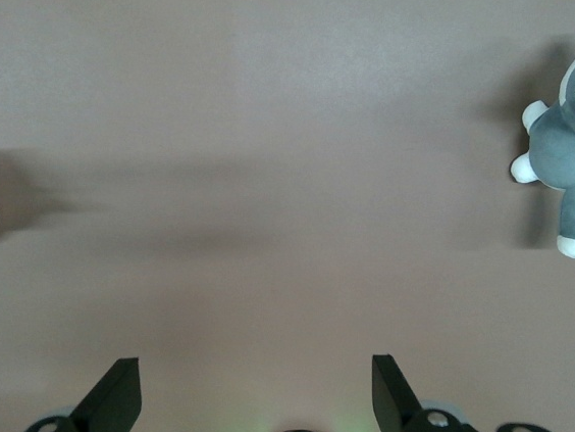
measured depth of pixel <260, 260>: 604 mm
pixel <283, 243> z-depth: 597 mm
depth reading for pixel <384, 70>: 532 mm
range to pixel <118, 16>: 514 mm
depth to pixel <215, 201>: 580 mm
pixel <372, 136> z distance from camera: 556 mm
